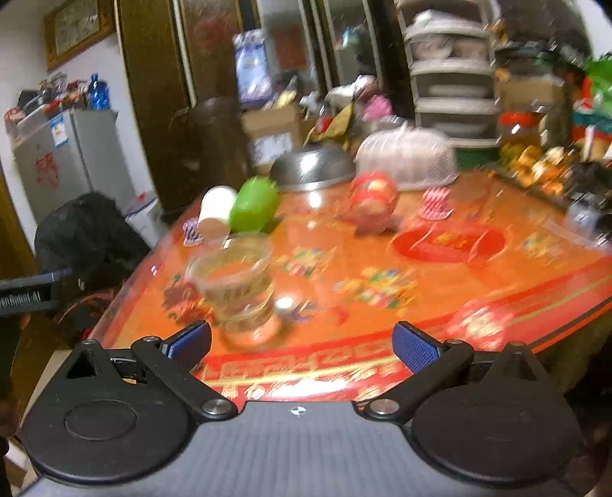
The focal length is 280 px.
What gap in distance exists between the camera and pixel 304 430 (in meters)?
0.050

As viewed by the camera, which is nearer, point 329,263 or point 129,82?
point 329,263

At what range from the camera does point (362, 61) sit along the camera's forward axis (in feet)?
3.583

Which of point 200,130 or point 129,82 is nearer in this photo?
point 200,130

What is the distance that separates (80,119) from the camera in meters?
1.024

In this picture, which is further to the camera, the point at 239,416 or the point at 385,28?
the point at 385,28

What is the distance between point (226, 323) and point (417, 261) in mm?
212

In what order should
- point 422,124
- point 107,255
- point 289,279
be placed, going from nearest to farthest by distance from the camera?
point 289,279 → point 422,124 → point 107,255

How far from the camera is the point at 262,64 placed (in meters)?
1.018

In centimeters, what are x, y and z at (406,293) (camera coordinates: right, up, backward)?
(9.9, -3.7, -26.0)

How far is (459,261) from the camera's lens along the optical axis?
28.4 centimetres

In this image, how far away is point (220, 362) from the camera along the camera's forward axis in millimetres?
226

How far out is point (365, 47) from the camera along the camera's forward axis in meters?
1.055

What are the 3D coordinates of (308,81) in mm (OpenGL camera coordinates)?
(25, 788, -1118)

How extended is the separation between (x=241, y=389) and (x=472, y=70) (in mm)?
724

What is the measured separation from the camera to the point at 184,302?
314mm

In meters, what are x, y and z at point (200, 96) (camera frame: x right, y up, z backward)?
(-0.460, 0.719, -1.084)

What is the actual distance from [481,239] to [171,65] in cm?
135.6

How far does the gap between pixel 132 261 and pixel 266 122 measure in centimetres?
75.4

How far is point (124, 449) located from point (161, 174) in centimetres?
141.7

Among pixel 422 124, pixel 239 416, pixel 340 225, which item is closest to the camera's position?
pixel 239 416

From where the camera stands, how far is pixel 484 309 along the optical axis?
21.6 centimetres

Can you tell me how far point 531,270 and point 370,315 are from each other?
0.640 ft
